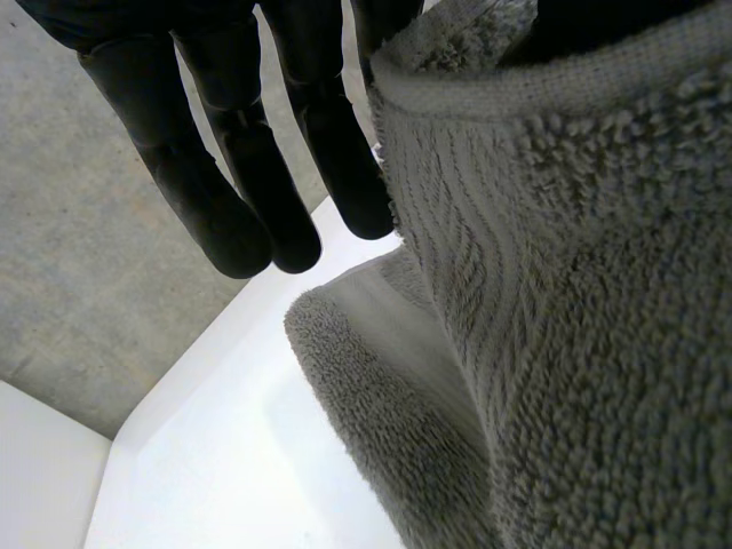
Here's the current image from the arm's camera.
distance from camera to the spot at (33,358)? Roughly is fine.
21 in

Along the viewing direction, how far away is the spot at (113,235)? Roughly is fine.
21 in

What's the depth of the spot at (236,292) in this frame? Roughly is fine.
24 in

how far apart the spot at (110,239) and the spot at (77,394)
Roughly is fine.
8 in

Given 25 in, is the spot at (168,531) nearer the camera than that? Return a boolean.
True

